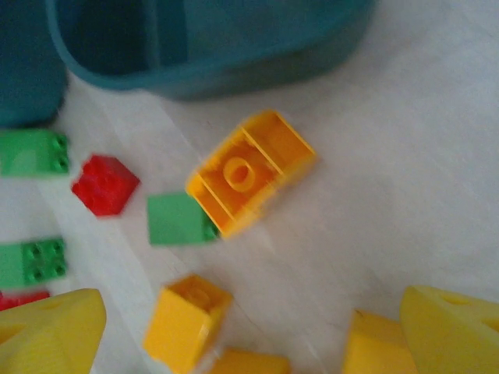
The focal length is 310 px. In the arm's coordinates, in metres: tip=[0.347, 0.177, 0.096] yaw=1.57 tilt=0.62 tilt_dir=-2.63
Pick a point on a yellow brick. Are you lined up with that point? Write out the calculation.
Yellow brick: at (192, 305)
Spot straight below the gripper: (299, 260)
Gap right in the picture ≈ -0.051 m
Gap up in the picture ≈ -0.020 m
Picture right, in the arm's axes = (cos(yaw), sin(yaw)) = (cos(1.57), sin(1.57)) = (0.001, 1.000)
Picture up, in the arm's axes = (-sin(yaw), cos(yaw)) = (-1.000, 0.001)
Move = gap right × picture right + gap up × picture up = -0.051 × (0.001, 1.000) + (-0.020) × (-1.000, 0.001) = (0.020, -0.051) m
Goal = tip + move = (0.347, 0.177) + (0.020, -0.051) = (0.367, 0.126) m
Distance to move = √(0.020² + (-0.051)²) = 0.055 m
Lined up (within 0.02 m)? 0.055 ≥ 0.02, so no
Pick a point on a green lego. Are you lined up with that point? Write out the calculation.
Green lego: at (177, 220)
Spot straight below the gripper: (299, 260)
Gap right in the picture ≈ -0.069 m
Gap up in the picture ≈ 0.023 m
Picture right, in the arm's axes = (cos(yaw), sin(yaw)) = (cos(1.57), sin(1.57)) = (0.001, 1.000)
Picture up, in the arm's axes = (-sin(yaw), cos(yaw)) = (-1.000, 0.001)
Move = gap right × picture right + gap up × picture up = -0.069 × (0.001, 1.000) + 0.023 × (-1.000, 0.001) = (-0.023, -0.069) m
Goal = tip + move = (0.347, 0.177) + (-0.023, -0.069) = (0.324, 0.108) m
Distance to move = √((-0.023)² + (-0.069)²) = 0.073 m
Lined up (within 0.02 m)? 0.073 ≥ 0.02, so no
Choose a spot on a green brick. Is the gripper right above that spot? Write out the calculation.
Green brick: at (32, 262)
Spot straight below the gripper: (299, 260)
Gap right in the picture ≈ -0.179 m
Gap up in the picture ≈ -0.006 m
Picture right, in the arm's axes = (cos(yaw), sin(yaw)) = (cos(1.57), sin(1.57)) = (0.001, 1.000)
Picture up, in the arm's axes = (-sin(yaw), cos(yaw)) = (-1.000, 0.001)
Move = gap right × picture right + gap up × picture up = -0.179 × (0.001, 1.000) + (-0.006) × (-1.000, 0.001) = (0.006, -0.179) m
Goal = tip + move = (0.347, 0.177) + (0.006, -0.179) = (0.353, -0.002) m
Distance to move = √(0.006² + (-0.179)²) = 0.179 m
Lined up (within 0.02 m)? 0.179 ≥ 0.02, so no
